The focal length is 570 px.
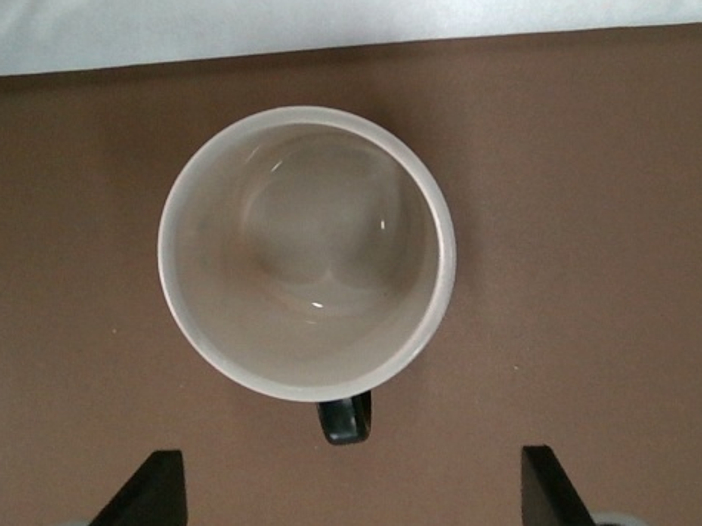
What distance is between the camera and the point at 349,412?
215 mm

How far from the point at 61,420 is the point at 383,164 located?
0.668 feet

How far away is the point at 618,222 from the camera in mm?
260

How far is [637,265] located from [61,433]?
0.968 feet

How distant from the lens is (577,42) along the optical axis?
247 millimetres

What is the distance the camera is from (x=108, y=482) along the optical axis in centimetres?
30.0

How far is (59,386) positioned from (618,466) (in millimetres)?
282

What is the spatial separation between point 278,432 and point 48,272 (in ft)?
0.441

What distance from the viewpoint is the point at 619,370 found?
27.3cm

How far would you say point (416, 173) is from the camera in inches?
7.09

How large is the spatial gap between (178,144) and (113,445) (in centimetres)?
15.4

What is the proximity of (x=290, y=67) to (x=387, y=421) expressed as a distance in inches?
6.91

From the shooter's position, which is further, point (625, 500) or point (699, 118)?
point (625, 500)

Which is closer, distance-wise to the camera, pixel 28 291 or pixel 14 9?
pixel 14 9

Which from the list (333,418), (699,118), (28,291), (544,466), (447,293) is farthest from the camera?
(28,291)

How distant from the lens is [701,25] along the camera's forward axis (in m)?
0.242

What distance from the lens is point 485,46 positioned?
250 mm

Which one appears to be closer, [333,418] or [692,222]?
[333,418]

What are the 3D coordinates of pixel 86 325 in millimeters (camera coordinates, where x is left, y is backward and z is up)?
(127, -285, -30)

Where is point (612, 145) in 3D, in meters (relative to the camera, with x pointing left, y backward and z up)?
(-0.121, -0.254, 0.054)

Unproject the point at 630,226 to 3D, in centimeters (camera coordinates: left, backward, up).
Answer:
(-13.2, -26.0, 1.7)

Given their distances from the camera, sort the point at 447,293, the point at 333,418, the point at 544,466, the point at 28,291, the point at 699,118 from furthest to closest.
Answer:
the point at 28,291 → the point at 699,118 → the point at 333,418 → the point at 447,293 → the point at 544,466

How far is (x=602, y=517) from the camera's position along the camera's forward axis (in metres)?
0.281
